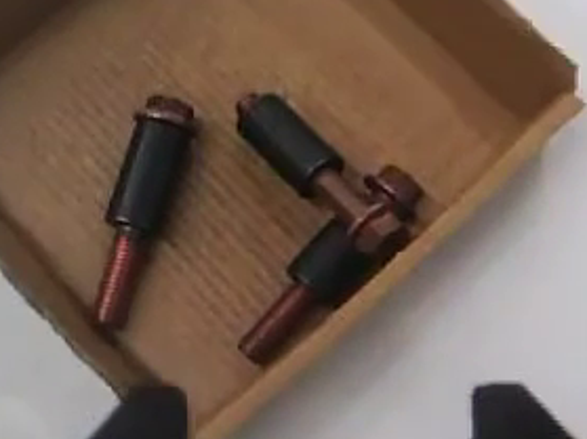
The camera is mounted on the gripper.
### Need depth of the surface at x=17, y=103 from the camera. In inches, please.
13.2 in

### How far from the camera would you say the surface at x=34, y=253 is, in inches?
12.7 in

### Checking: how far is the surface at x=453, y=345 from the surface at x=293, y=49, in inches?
4.3 in

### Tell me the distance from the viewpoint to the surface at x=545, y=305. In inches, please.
12.6 in

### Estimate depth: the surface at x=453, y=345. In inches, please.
12.5 in

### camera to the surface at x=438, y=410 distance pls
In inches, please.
12.3 in

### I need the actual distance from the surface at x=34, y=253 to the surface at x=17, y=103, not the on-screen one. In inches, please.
2.0 in

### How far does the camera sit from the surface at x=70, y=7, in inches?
13.5 in

